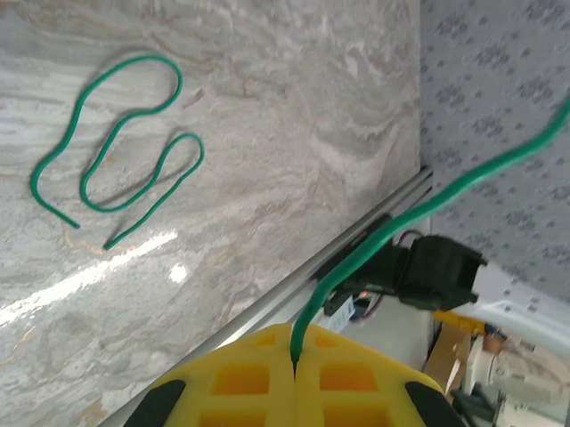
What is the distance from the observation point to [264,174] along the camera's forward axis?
331mm

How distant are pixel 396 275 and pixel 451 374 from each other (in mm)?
598

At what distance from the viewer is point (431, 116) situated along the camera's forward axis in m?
0.674

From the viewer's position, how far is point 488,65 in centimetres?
58.5

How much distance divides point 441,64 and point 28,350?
69.9 centimetres

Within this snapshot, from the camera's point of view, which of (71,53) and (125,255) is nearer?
(71,53)

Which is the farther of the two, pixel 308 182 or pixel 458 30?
pixel 458 30

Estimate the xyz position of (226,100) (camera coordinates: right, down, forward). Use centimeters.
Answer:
(-5.1, -9.2, 28.3)

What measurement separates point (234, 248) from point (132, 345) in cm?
11.1

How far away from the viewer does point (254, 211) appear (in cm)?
32.7

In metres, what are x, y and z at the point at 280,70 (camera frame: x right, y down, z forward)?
(-0.008, -0.135, 0.327)

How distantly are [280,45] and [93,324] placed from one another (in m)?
0.275

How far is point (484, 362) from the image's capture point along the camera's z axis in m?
1.225

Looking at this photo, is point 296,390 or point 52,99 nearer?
point 296,390

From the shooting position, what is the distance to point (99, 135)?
212 millimetres

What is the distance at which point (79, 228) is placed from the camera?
21.1cm

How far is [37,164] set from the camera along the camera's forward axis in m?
0.190

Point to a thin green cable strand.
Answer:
(419,209)
